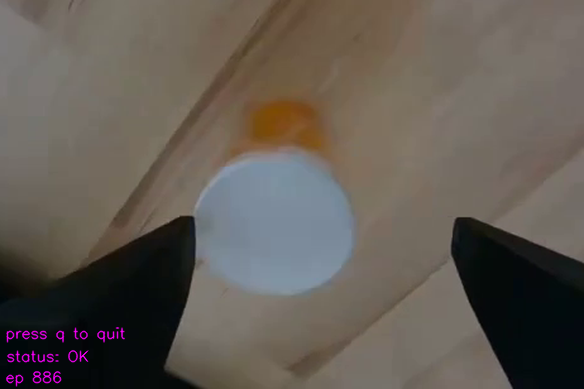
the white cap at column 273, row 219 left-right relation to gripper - left
